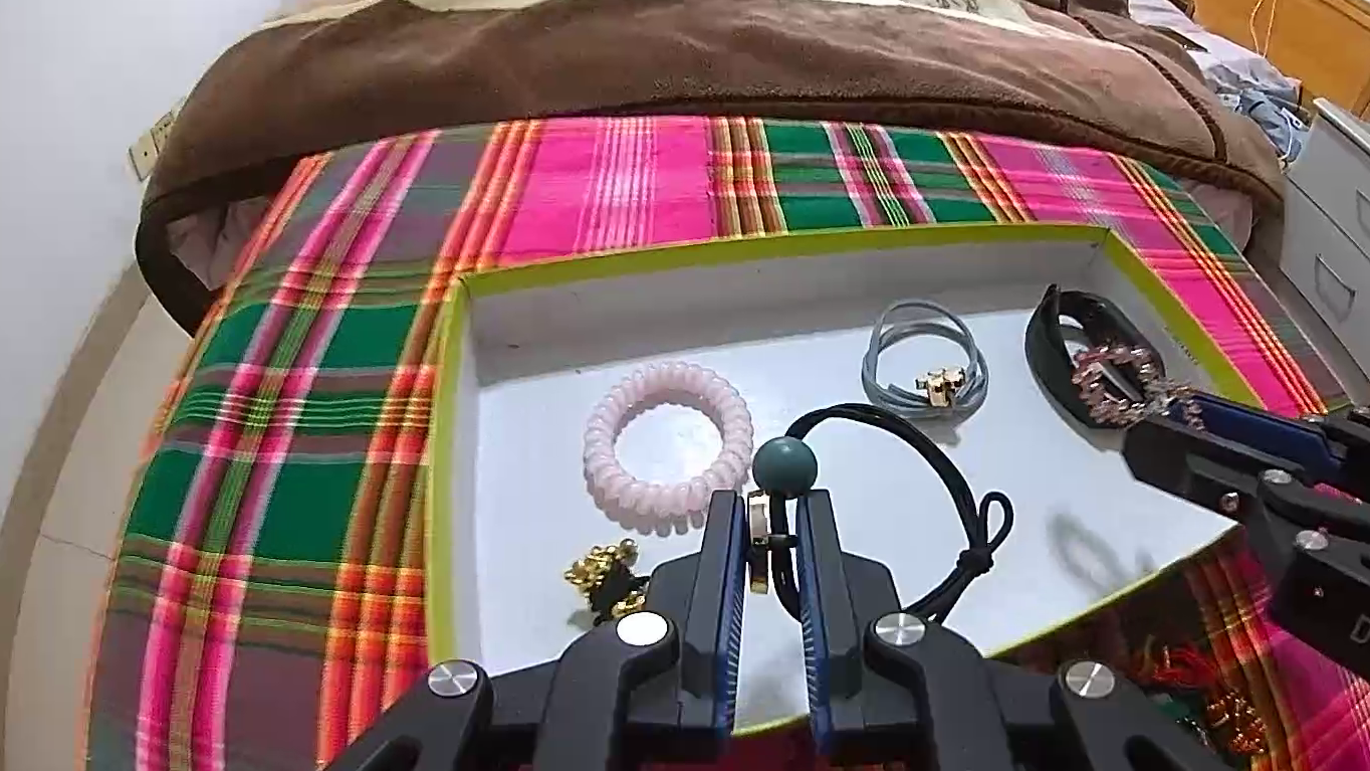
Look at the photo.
Given the teal bead and the plaid cloth, return the one closer to the camera. Reply in plain English.
The teal bead.
Measure the straight-line distance from the shallow tray at column 461, row 349 to the brown blanket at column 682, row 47. I need it in cm. Reply in plain English.
It's about 53 cm.
Find the depth of the shallow tray. I need it in cm. Reply in plain English.
Depth: 18 cm.
Estimate the distance between the camera and the pink rhinestone hair clip. I need it in cm. Reply in plain English.
Roughly 16 cm from the viewpoint.
